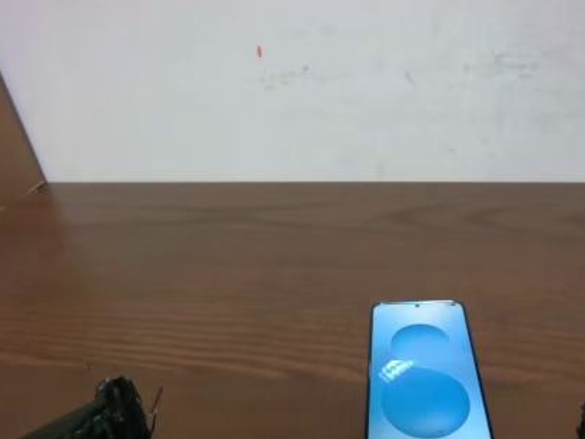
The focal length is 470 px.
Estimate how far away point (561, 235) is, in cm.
47.1
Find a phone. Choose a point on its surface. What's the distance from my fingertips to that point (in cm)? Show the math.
Where the fingertips would meet: at (356, 422), depth ≈ 9.5 cm
Phone: at (429, 438), depth ≈ 26.9 cm
Ahead = object depth − fingertip depth = 26.9 − 9.5 = 17.4 cm
Right of the fingertips ≈ 4.1 cm
Down from the fingertips ≈ 7.1 cm
Distance = √(ahead² + right² + down²) = √(17.4² + 4.1² + 7.1²) = 19.2 cm
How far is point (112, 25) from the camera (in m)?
0.553
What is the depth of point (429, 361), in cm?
32.1
